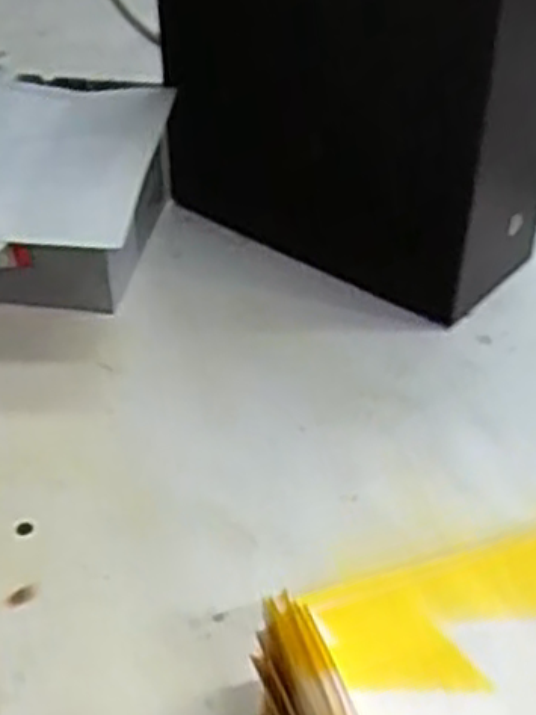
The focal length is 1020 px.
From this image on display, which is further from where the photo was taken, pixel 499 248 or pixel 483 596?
pixel 499 248

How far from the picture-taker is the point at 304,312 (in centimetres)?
60.5

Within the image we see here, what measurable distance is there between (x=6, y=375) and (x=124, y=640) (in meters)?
0.20

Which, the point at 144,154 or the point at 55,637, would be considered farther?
the point at 144,154

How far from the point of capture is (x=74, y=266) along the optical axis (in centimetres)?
55.9

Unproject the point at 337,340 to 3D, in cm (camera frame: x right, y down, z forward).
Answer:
(4.0, -0.9, 58.1)

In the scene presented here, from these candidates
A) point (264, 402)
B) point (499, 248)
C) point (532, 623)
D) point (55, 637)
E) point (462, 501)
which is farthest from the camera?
point (499, 248)

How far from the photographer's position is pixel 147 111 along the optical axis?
609 mm

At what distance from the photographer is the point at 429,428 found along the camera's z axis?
52.4 centimetres

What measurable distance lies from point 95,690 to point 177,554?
0.08 m

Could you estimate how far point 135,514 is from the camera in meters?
0.49

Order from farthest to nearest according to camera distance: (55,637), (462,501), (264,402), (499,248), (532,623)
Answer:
(499,248) > (264,402) > (462,501) > (55,637) > (532,623)

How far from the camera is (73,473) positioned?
51.4 cm

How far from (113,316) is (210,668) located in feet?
0.84

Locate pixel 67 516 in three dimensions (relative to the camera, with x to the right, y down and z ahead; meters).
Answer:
(-0.097, 0.077, 0.490)

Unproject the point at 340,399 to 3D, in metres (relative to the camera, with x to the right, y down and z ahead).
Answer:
(0.039, 0.023, 0.540)

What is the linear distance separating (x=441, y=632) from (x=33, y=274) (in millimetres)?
338

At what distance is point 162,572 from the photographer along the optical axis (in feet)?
1.51

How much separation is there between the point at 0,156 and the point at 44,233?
82 millimetres

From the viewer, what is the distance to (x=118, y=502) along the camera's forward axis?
494mm

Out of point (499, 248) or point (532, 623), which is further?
point (499, 248)

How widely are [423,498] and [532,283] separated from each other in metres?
0.20

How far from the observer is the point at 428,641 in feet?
1.14
